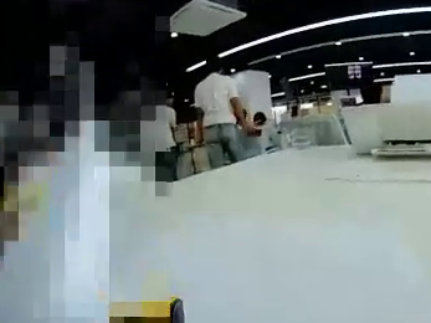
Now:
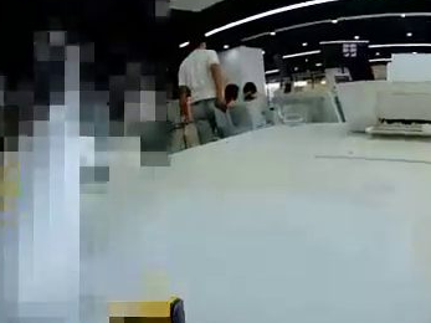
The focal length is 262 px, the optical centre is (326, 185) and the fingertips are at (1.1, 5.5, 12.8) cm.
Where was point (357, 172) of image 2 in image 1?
[362, 190]
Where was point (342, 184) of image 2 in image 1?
[350, 204]
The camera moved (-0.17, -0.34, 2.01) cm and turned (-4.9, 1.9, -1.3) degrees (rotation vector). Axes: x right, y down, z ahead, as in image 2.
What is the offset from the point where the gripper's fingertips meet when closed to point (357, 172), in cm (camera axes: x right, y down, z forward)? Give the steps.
Match in image 1: (362, 190)
Lens distortion: small
With the camera's turn undone = (362, 190) rotated by (4.9, -1.9, 1.3) degrees = (353, 168)
Shift in x = 353 − 357 = -4 px, too small to triangulate
Depth ≈ 36.5 cm
Right of the camera = (x − centre x) × depth ÷ focal length = (357 − 326) × 36.5 ÷ 262 = 4.3 cm
Down from the camera = (y − centre y) × depth ÷ focal length = (172 − 185) × 36.5 ÷ 262 = -1.8 cm
Offset = (right, down, depth) − fingertips = (4.3, -1.8, 36.5) − (1.1, 5.5, 12.8) = (3.2, -7.3, 23.7) cm
Between the fingers? no
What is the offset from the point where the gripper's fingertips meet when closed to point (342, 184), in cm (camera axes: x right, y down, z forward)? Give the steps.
Match in image 1: (350, 204)
Lens distortion: small
With the camera's turn undone = (350, 204) rotated by (4.9, -1.9, 1.3) degrees = (341, 182)
Shift in y = 182 − 184 = -2 px, too small to triangulate
Depth ≈ 31.8 cm
Right of the camera = (x − centre x) × depth ÷ focal length = (342 − 326) × 31.8 ÷ 262 = 1.9 cm
Down from the camera = (y − centre y) × depth ÷ focal length = (184 − 185) × 31.8 ÷ 262 = -0.1 cm
Offset = (right, down, depth) − fingertips = (1.9, -0.1, 31.8) − (1.1, 5.5, 12.8) = (0.8, -5.6, 19.0) cm
Between the fingers? no
